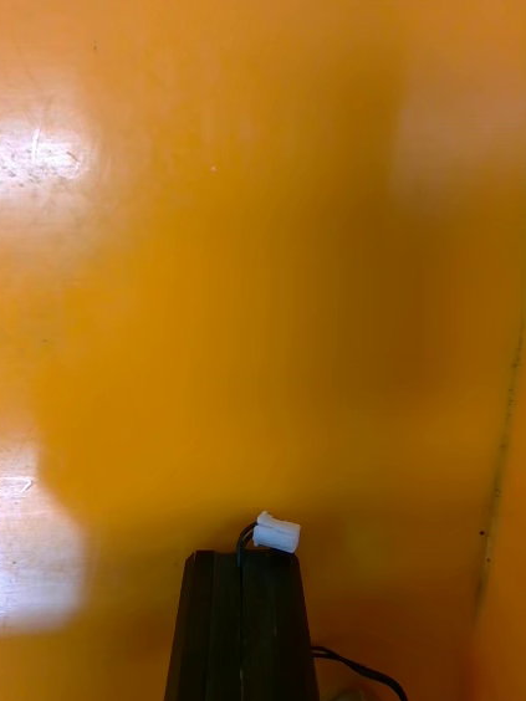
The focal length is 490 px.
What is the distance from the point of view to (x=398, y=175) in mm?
84

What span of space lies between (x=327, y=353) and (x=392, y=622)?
2.73 inches

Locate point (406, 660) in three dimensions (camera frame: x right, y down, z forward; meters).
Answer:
(0.035, 0.075, 0.120)

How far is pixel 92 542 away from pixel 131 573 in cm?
1.1

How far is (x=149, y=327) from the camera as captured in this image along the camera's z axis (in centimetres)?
8.5

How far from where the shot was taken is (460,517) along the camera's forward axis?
109 mm

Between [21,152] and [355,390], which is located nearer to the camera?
[21,152]

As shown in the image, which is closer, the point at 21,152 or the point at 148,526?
the point at 21,152

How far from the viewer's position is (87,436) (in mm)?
89

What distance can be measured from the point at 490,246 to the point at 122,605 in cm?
10.3

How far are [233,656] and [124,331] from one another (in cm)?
5.5

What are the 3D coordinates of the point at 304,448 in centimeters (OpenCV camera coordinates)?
(0.8, 1.9, 9.7)

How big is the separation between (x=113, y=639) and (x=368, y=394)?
0.247 feet

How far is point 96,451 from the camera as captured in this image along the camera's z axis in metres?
0.091

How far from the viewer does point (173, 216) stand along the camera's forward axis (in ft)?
0.264

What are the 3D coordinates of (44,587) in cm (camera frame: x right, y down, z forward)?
(-4.4, 4.8, 9.8)

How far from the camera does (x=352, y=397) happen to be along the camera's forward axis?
0.096m

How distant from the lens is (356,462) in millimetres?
100

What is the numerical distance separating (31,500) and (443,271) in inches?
3.48

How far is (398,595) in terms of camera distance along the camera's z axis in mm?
113

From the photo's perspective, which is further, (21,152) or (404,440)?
(404,440)
